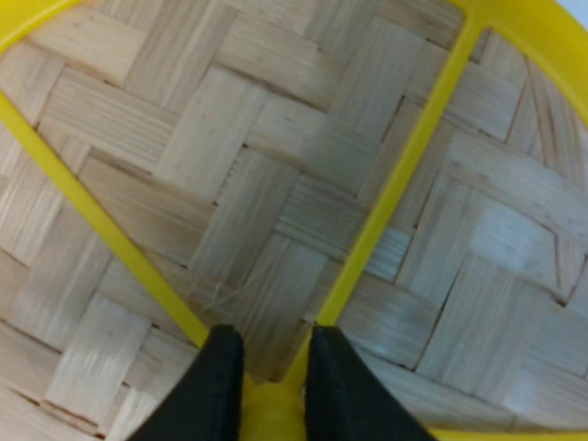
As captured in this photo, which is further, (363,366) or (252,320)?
(252,320)

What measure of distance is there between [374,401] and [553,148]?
0.083 metres

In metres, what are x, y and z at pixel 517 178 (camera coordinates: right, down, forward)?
(0.051, -0.010, 0.137)

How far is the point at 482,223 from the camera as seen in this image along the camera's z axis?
135 mm

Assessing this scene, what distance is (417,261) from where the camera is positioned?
5.24 inches

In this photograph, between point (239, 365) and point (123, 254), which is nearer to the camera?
point (239, 365)

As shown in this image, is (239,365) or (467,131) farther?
(467,131)

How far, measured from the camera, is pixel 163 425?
0.079m

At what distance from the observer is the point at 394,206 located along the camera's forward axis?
0.439 feet

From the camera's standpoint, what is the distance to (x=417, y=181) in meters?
0.135

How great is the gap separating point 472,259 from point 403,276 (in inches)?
0.65

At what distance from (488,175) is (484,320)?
0.108 feet

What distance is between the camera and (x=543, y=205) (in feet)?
0.451

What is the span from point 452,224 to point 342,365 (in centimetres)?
5.2

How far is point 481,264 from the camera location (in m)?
0.135

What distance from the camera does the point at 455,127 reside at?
138 millimetres

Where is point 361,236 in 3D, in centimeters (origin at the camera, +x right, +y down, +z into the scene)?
(1.5, 0.4, 13.2)

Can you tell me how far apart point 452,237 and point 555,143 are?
0.033 m

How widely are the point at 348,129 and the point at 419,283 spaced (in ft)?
0.127

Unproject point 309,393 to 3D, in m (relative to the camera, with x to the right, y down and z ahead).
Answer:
(0.003, 0.033, 0.110)

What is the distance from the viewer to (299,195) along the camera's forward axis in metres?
0.132
